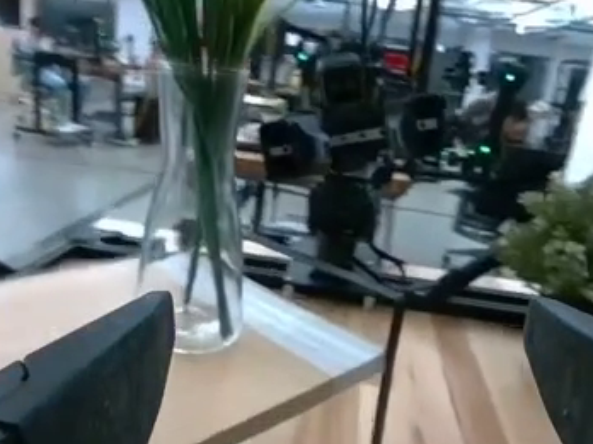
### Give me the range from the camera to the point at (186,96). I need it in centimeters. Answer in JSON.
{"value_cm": 26.0}

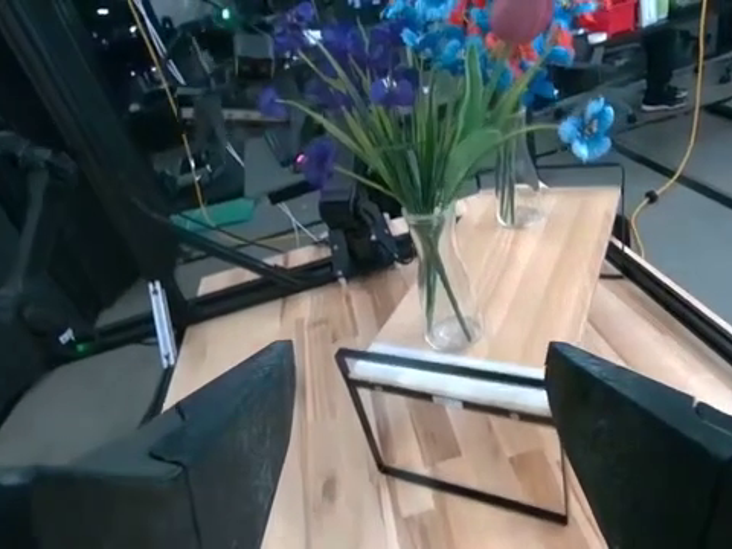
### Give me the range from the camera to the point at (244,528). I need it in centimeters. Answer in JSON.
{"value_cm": 7.8}

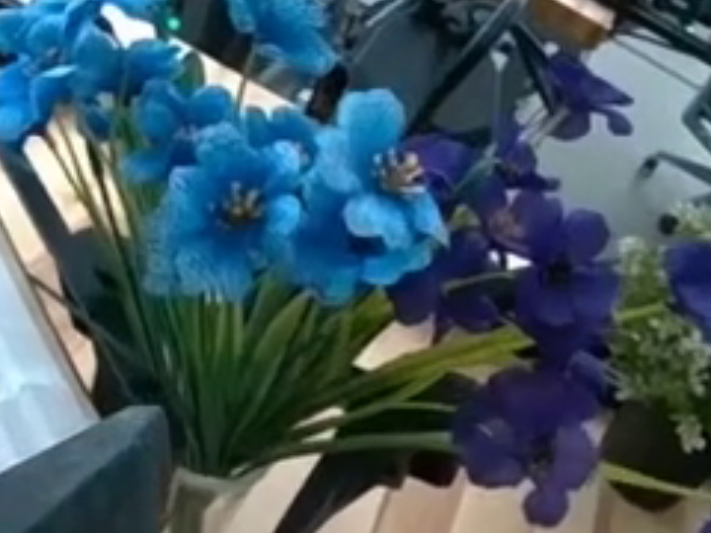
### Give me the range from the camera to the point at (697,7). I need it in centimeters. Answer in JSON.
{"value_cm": 187.9}

